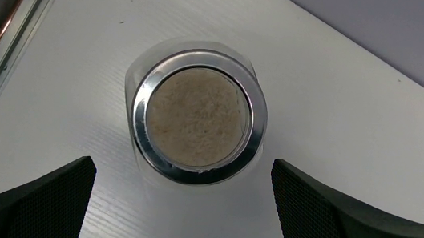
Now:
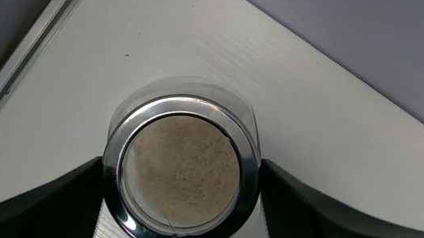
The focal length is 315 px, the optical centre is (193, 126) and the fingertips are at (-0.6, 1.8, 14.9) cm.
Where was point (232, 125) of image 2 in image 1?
[240, 72]
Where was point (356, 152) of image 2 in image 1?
[336, 97]
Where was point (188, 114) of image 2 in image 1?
[201, 66]
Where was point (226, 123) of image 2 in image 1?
[234, 70]
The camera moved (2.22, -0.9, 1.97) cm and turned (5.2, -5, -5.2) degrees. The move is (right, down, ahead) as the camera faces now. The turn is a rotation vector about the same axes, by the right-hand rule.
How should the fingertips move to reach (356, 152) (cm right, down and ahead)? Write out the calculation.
Same point in image 1: (336, 97)
Lens distortion: small
With the camera's turn undone = (336, 97) rotated by (-5.2, 5, 5.2) degrees = (371, 140)
Shift in x = 371 − 356 = 15 px
Pixels from centre = 371 − 193 = 178 px
Depth = (focal length × move right − pixels from centre × move ahead) ÷ shift = (315 × 2.22 − 178 × 1.97) ÷ 15 = (699.3 − 350.66) ÷ 15 = 348.64 ÷ 15 = 23.2 cm
Right of the camera = (x − centre x) × depth ÷ focal length = (356 − 193) × 23.2 ÷ 315 = 12.0 cm
Down from the camera = (y − centre y) × depth ÷ focal length = (152 − 126) × 23.2 ÷ 315 = 1.9 cm
From the fingertips = (right, down, depth) − fingertips = (12.0, 1.9, 23.2) − (-0.6, 1.8, 14.9) = (12.6, 0.1, 8.3) cm
Would the fingertips close on that exact spot? no
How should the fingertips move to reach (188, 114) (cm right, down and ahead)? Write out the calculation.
Same point in image 1: (201, 66)
Lens distortion: small
With the camera's turn undone = (201, 66) rotated by (-5.2, 5, 5.2) degrees = (232, 97)
Shift in x = 232 − 188 = 44 px
Pixels from centre = 232 − 193 = 39 px
Depth = (focal length × move right − pixels from centre × move ahead) ÷ shift = (315 × 2.22 − 39 × 1.97) ÷ 44 = (699.3 − 76.83) ÷ 44 = 622.47 ÷ 44 = 14.1 cm
Right of the camera = (x − centre x) × depth ÷ focal length = (188 − 193) × 14.1 ÷ 315 = -0.2 cm
Down from the camera = (y − centre y) × depth ÷ focal length = (114 − 126) × 14.1 ÷ 315 = -0.5 cm
From the fingertips = (right, down, depth) − fingertips = (-0.2, -0.5, 14.1) − (-0.6, 1.8, 14.9) = (0.4, -2.3, -0.8) cm
Would the fingertips close on that exact spot? no
